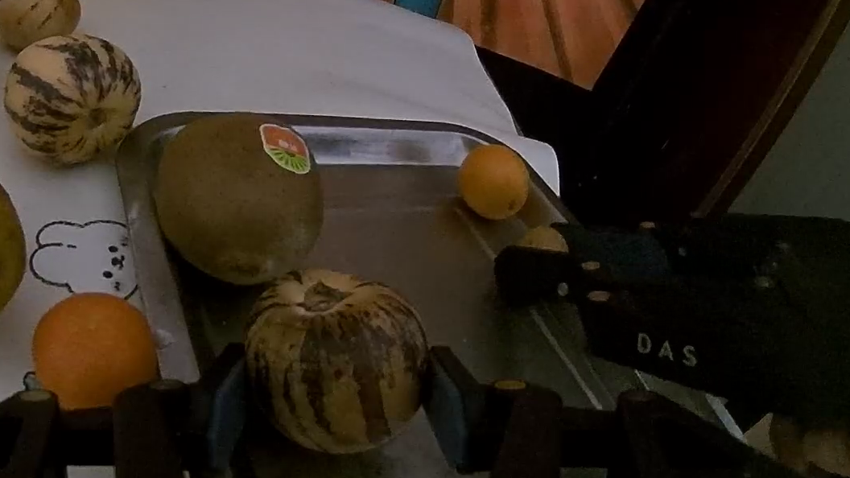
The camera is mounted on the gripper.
Looking at the small orange @ x=92, y=345 and the sticker @ x=284, y=146, the camera sits closer to the small orange.
The camera is separated from the striped melon @ x=338, y=352 by 0.128 m.
The real-world width of the striped melon @ x=338, y=352 is close to 0.042 m.
